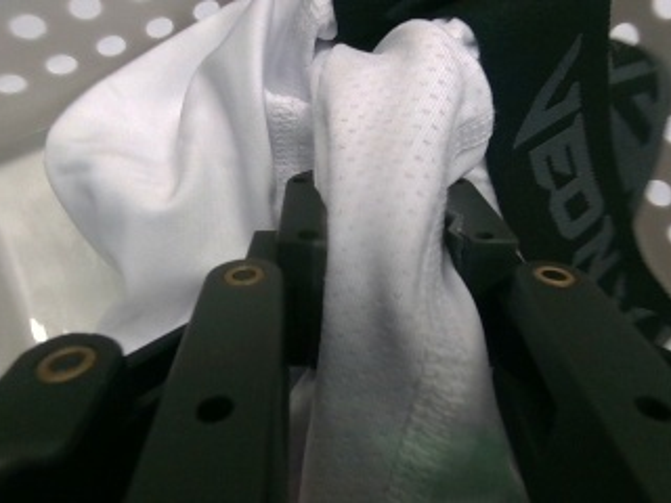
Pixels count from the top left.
Tell me how far into the scene the white garment at (393, 260) sits, measured from the camera.
(1) 13.4 cm
(2) 7.8 cm
(2)
Is the distance from the camera to the surface at (99, 288) greater than the distance to the surface at (340, 317)?
(1) Yes
(2) No
(1)
Say which is nearer to the lens: the surface at (464, 374) or the surface at (76, 154).
(1) the surface at (464, 374)
(2) the surface at (76, 154)
(1)
Looking at this photo, what's the depth of the surface at (374, 82)?
(1) 5.7 cm
(2) 3.6 cm
(3) 14.2 cm
(4) 9.0 cm
(4)
